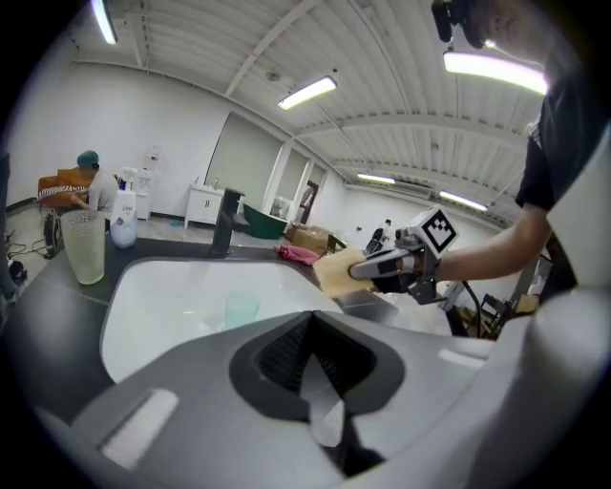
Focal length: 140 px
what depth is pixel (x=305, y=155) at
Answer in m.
3.886 m
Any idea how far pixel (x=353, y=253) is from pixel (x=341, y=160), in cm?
478.0 cm
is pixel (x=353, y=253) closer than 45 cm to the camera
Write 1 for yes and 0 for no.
1
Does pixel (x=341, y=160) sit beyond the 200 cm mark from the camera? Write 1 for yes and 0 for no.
1
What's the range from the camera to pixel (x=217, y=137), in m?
2.296 m
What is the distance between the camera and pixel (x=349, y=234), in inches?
203.1 in
